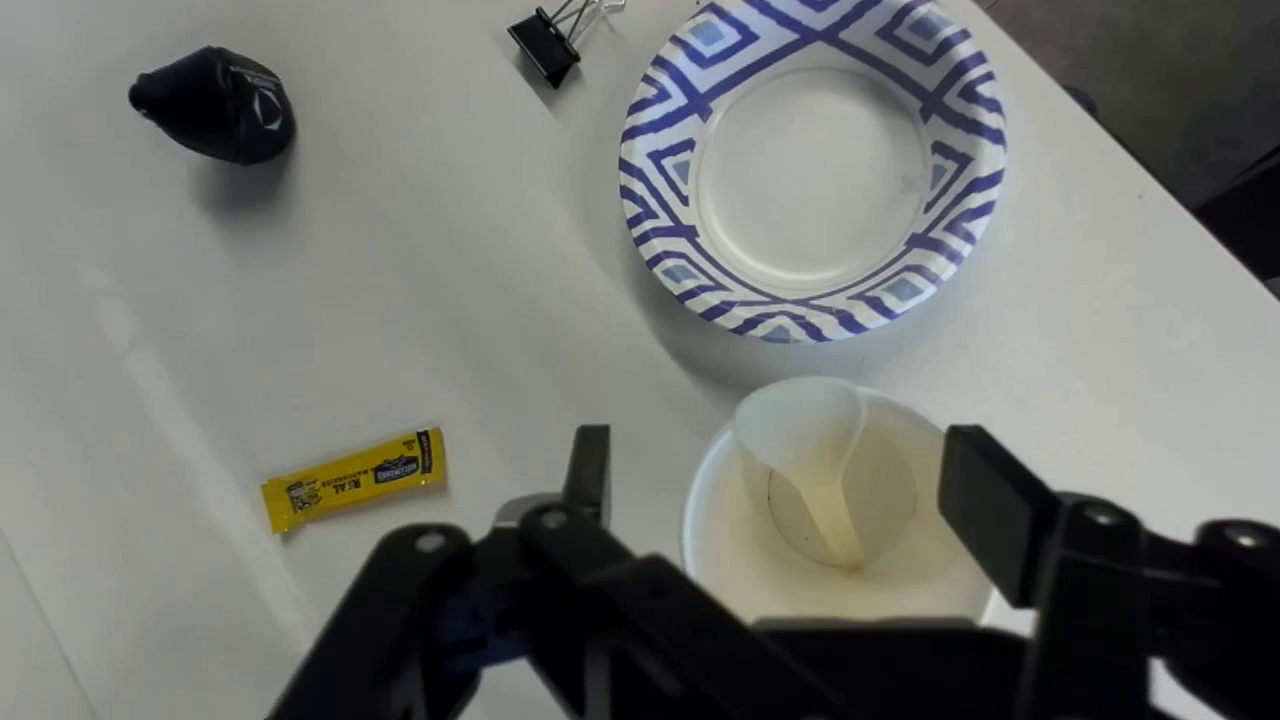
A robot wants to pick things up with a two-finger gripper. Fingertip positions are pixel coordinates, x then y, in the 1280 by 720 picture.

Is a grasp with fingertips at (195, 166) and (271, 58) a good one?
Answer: Yes

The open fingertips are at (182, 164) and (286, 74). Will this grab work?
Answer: Yes

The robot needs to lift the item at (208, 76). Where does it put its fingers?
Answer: [[205, 177], [260, 44]]

